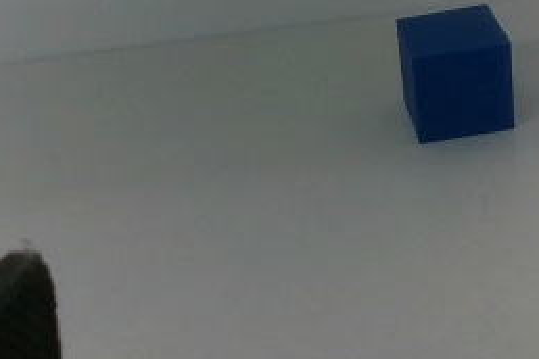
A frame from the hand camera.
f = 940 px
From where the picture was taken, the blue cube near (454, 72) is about 18.5 inches away.
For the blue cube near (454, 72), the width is 2.1 inches.
